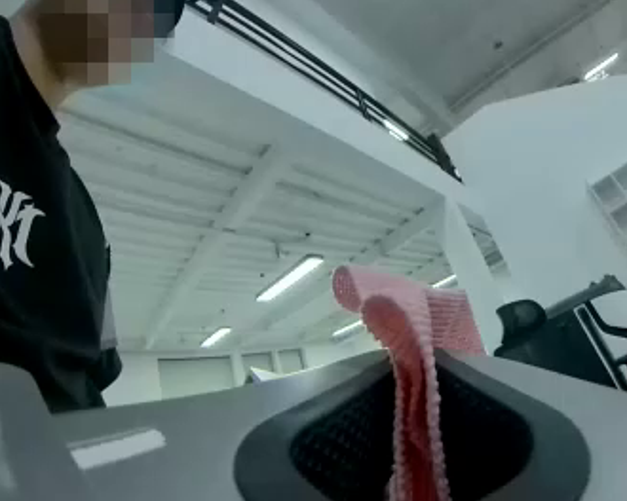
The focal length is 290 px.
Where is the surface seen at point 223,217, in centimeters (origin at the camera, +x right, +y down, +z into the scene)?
(-74.7, -25.9, 245.9)

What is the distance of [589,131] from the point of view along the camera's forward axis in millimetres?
1942

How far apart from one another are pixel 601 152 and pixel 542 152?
2.256 feet

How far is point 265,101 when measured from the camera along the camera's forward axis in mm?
1444

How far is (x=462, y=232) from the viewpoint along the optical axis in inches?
94.62

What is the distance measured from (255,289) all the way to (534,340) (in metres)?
3.347

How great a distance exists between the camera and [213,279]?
3.536 meters

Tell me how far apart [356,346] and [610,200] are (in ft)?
17.264

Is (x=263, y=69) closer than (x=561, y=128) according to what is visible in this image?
Yes

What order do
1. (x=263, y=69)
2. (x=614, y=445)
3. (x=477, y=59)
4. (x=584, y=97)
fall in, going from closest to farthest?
1. (x=614, y=445)
2. (x=263, y=69)
3. (x=584, y=97)
4. (x=477, y=59)

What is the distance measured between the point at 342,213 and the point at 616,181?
287.0cm

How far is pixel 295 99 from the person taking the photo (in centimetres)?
160.9

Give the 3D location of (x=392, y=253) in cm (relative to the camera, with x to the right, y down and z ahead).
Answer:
(100.8, 5.2, 366.8)

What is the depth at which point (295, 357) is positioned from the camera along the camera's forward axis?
603.3 cm

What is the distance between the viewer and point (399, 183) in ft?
7.325

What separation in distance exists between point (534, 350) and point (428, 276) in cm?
358.6

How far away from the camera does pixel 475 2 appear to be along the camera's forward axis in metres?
3.235

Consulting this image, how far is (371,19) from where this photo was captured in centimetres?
366.3

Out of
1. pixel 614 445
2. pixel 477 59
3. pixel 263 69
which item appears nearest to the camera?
pixel 614 445

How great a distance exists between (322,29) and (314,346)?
18.677 feet

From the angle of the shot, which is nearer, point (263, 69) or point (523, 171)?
point (263, 69)

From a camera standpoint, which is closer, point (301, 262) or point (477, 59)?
point (301, 262)

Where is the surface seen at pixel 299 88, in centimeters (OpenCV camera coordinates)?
(-14.0, -99.4, 166.8)
